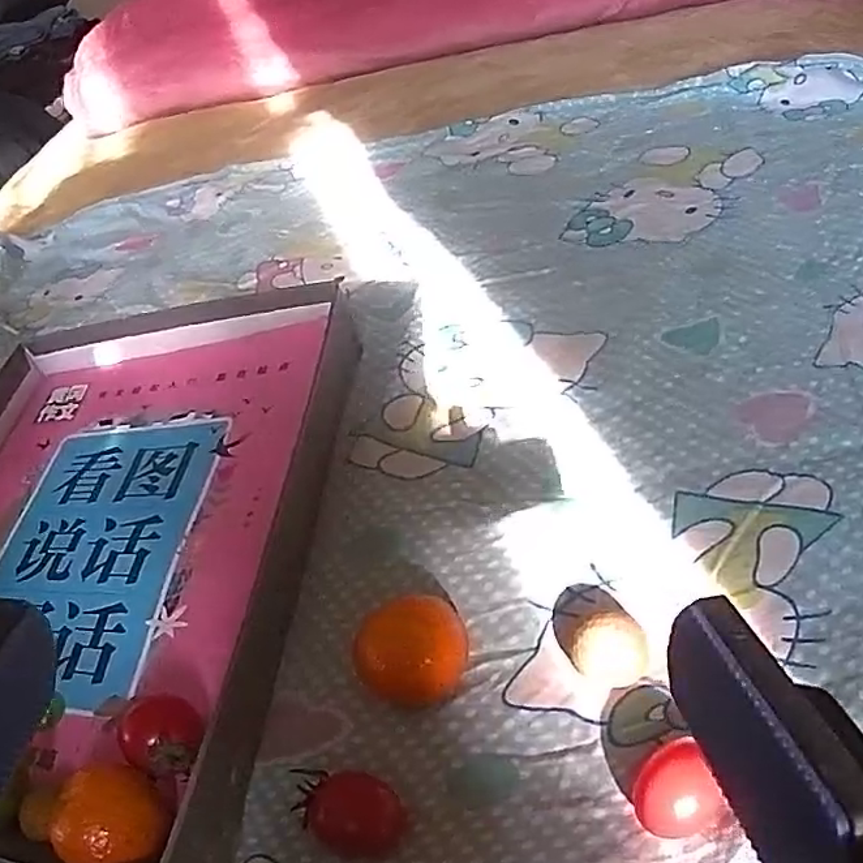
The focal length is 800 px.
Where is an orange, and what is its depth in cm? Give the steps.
Location: (415, 642)
Edges: (353, 651), (468, 651)
Apparent size = 468 - 353 = 115 px
True size ≈ 3.8 cm
Distance = focal length · true size / apparent size = 800 · 3.8 / 115 = 26.4 cm
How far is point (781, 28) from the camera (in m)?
0.600
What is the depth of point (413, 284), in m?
0.458
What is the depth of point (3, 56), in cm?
200.7
